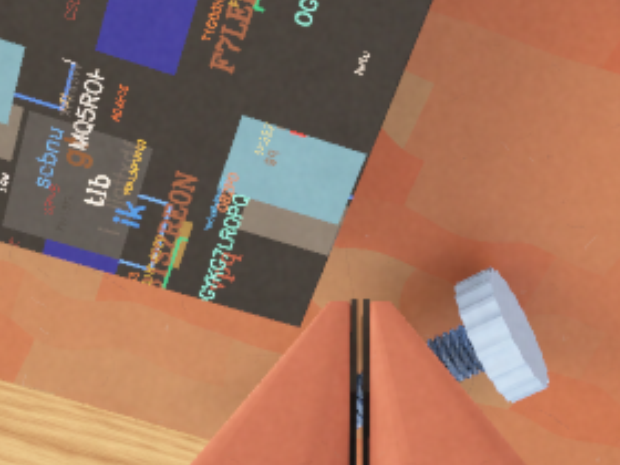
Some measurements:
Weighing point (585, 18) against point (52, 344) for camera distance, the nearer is point (585, 18).
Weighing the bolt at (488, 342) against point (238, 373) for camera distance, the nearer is the bolt at (488, 342).
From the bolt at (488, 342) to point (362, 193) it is 7.1 cm.
